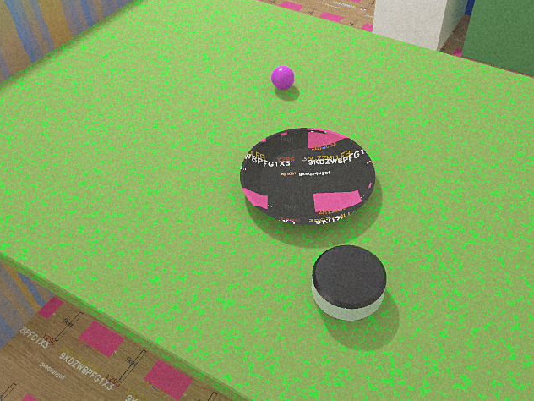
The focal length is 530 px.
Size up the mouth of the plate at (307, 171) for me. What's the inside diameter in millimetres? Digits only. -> 178
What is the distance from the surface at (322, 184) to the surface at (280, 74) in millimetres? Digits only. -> 230
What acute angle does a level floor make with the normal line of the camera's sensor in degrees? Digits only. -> 49
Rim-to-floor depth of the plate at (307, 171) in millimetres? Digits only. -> 17
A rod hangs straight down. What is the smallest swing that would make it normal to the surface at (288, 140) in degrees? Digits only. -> 38
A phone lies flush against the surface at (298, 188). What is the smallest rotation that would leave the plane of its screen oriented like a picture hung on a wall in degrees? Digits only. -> 90
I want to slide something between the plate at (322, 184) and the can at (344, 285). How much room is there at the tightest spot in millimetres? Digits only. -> 44
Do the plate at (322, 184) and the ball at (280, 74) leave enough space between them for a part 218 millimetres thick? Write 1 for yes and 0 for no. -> 0
